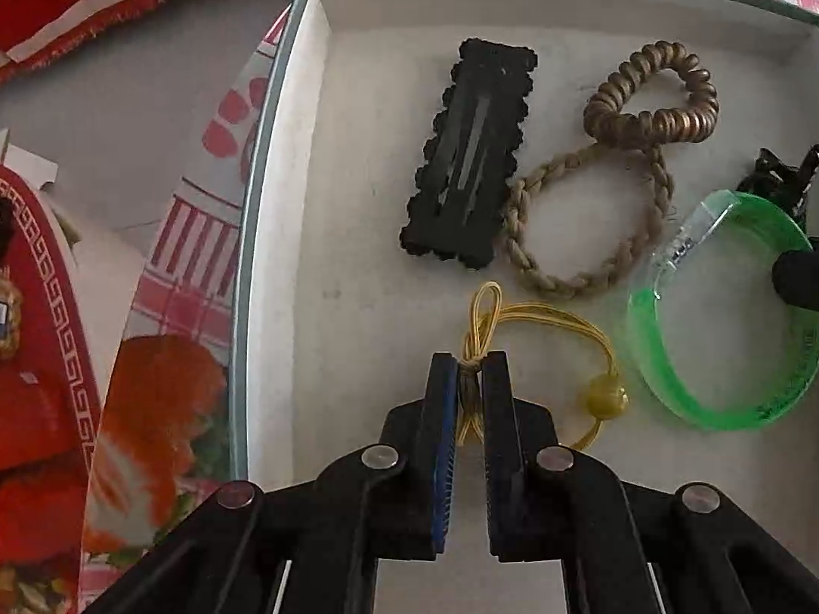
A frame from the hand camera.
[request] Find a shallow white tray. Give the pixel, then the depth in millimetres.
[reply] (293, 152), 135mm
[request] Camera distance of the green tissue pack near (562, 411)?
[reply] I can't answer that: there isn't a green tissue pack in the photo.
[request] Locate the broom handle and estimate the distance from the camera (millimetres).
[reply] I can't tell, because I don't see any broom handle.
[request] Locate a black hair clip with one point.
[reply] (468, 161)
